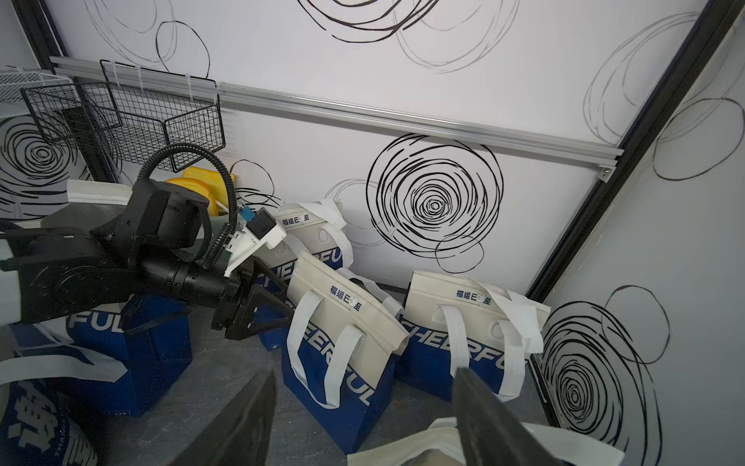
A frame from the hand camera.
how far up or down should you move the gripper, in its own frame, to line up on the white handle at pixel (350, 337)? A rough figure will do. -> 7 inches down.
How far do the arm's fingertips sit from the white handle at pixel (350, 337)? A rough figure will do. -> Approximately 9 inches.
